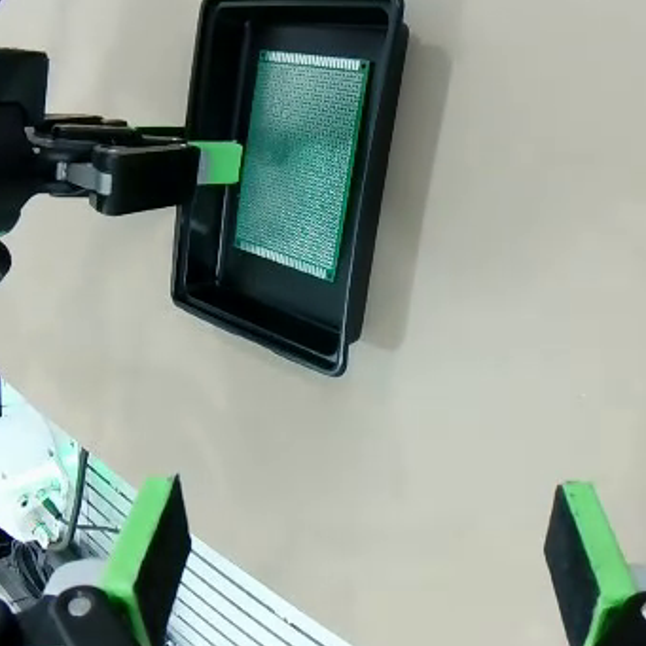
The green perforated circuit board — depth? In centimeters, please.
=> 36.1 cm.
